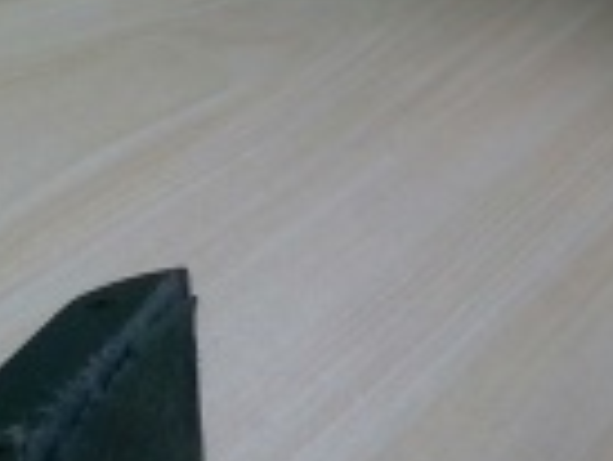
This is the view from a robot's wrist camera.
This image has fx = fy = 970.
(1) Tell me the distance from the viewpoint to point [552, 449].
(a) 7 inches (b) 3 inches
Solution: a
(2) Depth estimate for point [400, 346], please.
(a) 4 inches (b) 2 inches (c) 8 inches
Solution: c
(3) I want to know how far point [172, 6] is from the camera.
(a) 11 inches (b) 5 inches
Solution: a
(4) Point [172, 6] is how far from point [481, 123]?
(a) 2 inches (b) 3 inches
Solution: b
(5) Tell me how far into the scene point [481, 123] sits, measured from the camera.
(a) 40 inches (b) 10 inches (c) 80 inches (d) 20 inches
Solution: b
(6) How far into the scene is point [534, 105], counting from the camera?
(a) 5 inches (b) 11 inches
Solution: b
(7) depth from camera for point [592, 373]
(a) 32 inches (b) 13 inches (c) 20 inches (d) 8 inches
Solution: d
